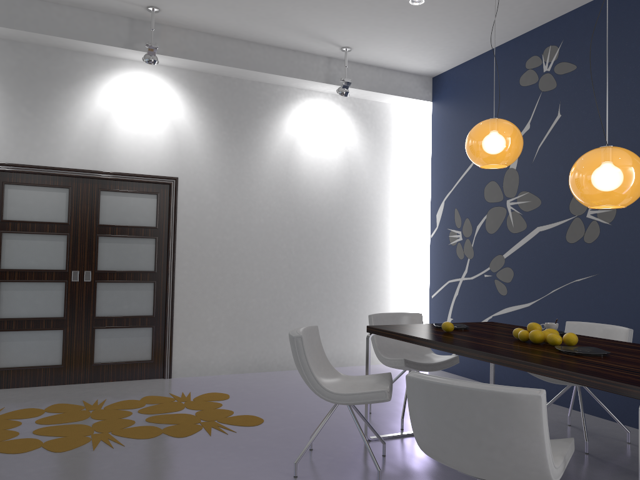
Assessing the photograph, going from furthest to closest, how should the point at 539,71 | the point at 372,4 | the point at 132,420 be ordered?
the point at 539,71, the point at 372,4, the point at 132,420

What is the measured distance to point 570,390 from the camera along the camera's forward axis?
188 inches

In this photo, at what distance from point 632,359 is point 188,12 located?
454 cm

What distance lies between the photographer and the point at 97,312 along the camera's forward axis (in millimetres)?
5409

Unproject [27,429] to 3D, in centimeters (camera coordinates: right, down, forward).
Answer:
(-205, 133, 389)

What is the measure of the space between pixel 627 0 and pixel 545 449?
4.05 meters

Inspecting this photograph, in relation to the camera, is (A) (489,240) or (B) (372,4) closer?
(B) (372,4)

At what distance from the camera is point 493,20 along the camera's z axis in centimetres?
515

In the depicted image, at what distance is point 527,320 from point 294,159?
3004 millimetres

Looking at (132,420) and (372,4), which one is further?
(372,4)

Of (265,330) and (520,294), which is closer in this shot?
(520,294)

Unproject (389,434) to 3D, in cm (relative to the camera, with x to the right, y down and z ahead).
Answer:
(49, 137, 389)

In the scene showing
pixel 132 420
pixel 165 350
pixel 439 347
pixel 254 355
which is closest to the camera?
pixel 439 347

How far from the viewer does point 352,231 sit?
659 centimetres

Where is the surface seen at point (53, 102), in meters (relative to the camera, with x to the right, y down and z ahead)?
(-2.53, -1.31, 5.26)

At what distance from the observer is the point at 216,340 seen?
586cm

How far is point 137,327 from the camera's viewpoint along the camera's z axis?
218 inches

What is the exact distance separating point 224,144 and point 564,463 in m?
4.71

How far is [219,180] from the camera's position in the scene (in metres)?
5.92

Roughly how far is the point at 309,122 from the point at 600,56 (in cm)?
303

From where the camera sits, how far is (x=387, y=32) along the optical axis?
18.0ft

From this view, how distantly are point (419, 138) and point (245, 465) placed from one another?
4887 mm

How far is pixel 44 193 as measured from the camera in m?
5.24
